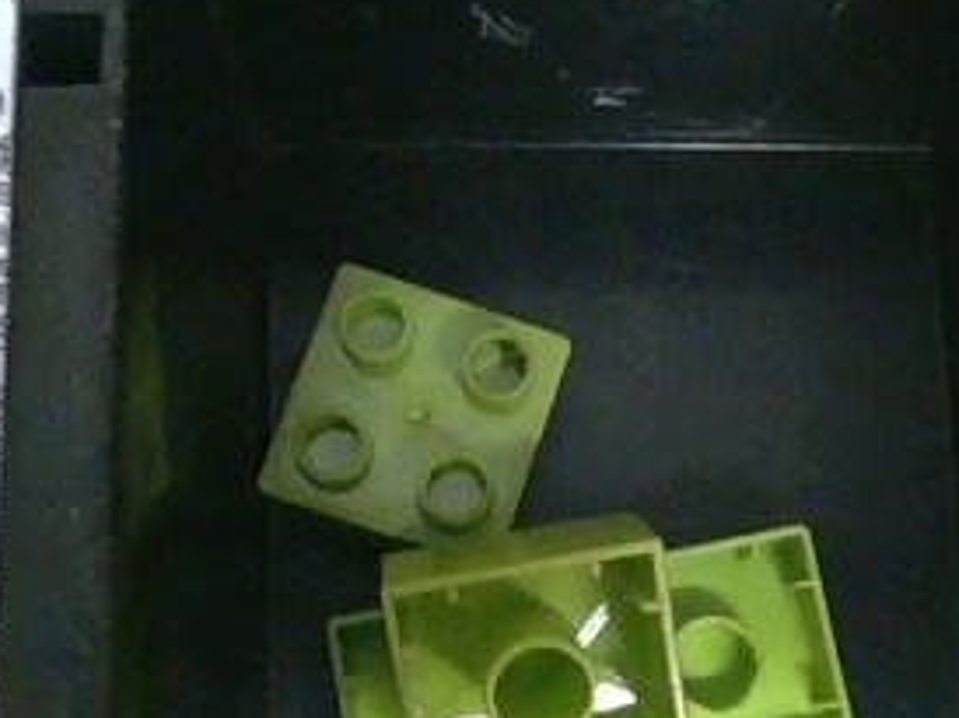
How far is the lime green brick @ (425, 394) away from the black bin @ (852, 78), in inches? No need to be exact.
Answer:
Around 3 in
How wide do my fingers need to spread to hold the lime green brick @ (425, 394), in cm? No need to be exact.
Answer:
Around 3 cm
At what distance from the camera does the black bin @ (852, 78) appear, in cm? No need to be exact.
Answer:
Around 18 cm
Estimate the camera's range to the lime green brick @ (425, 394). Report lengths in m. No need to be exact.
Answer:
Around 0.17 m
